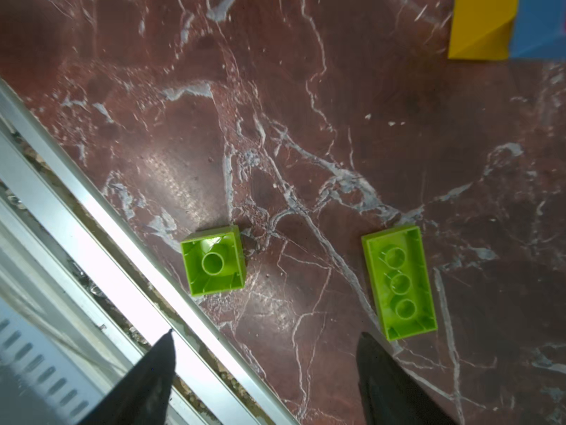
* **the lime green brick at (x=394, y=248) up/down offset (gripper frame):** 0.2 centimeters up
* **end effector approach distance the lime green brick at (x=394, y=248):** 5.8 centimeters
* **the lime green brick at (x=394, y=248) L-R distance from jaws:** 7.8 centimeters right
